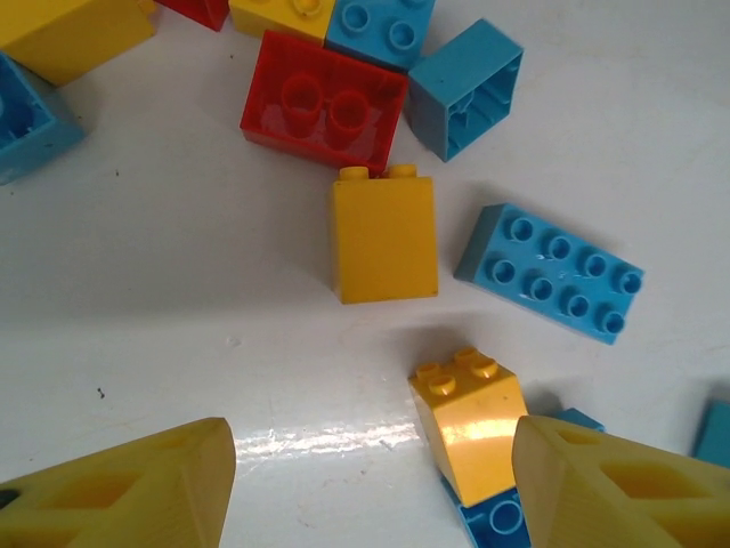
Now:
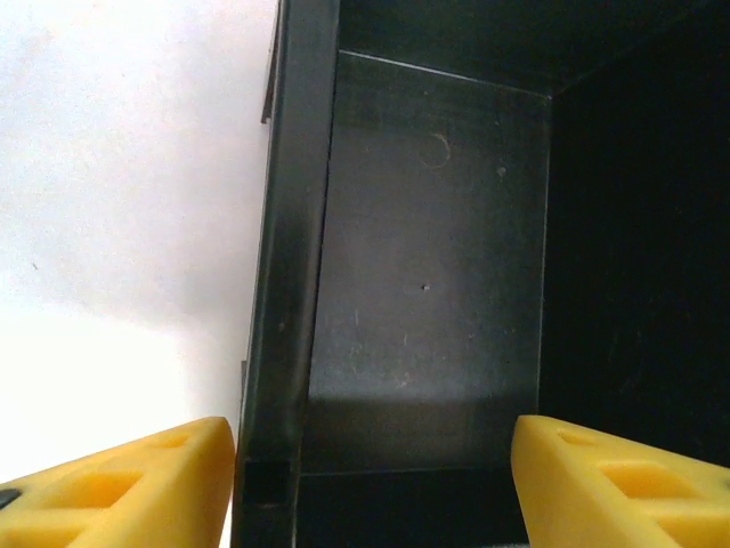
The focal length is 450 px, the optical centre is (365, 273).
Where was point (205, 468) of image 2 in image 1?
on the gripper
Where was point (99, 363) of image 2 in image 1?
out of view
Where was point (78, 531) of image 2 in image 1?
on the gripper
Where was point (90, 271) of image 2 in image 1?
out of view
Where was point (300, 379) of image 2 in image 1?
moved
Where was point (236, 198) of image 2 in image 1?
out of view
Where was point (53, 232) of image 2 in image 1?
out of view
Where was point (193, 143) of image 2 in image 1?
out of view
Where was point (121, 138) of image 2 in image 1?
out of view
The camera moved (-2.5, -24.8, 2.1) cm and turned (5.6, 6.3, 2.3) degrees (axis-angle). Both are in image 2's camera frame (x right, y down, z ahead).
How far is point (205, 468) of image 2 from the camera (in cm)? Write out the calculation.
Same point in image 1: it moves with the camera, so can't triangulate
Depth by eye ≈ 8.0 cm
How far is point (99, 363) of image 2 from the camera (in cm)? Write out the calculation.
Same point in image 1: out of view, so can't triangulate
Depth by eye ≈ 13.3 cm
